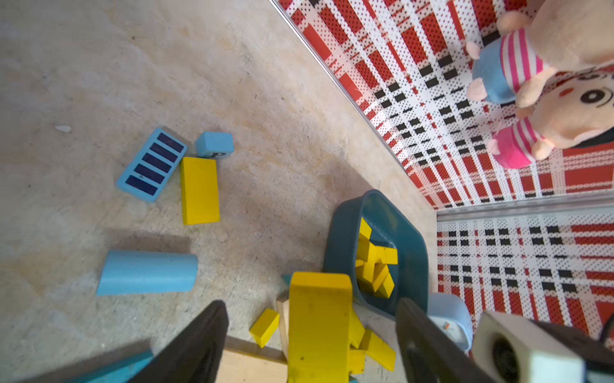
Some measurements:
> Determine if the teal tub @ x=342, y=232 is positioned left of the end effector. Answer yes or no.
no
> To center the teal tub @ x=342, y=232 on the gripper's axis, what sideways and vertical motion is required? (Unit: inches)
It's 1.8 in right and 4.2 in down.
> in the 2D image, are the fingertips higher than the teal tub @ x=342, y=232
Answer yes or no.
No.
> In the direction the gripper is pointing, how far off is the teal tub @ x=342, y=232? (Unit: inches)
It's 7.6 in.
